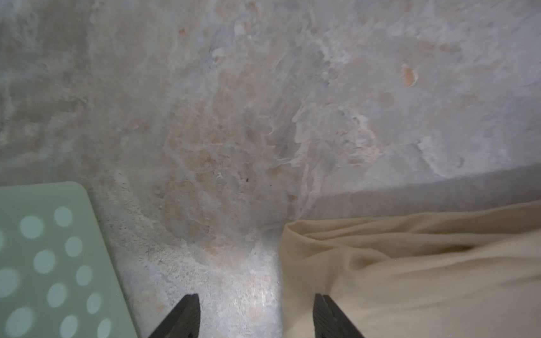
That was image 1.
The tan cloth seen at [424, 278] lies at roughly 4.4 inches from the camera.
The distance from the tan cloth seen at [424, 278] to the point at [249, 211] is 3.8 inches.
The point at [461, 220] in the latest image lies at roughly 4.5 inches from the camera.
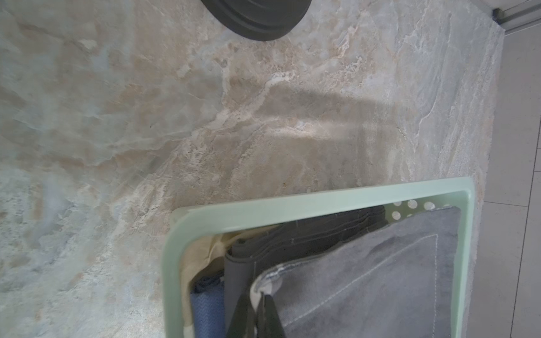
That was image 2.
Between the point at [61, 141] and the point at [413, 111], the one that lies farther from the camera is the point at [413, 111].
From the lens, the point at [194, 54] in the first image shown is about 4.4 inches away.
